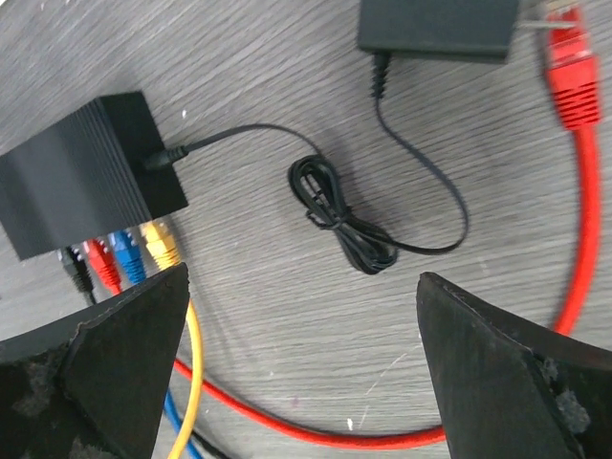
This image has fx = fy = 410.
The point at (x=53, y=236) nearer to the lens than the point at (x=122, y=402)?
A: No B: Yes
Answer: A
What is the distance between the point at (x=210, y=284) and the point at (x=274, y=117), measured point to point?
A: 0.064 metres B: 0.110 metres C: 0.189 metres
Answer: B
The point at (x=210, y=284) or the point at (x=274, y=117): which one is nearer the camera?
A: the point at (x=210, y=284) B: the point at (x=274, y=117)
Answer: B
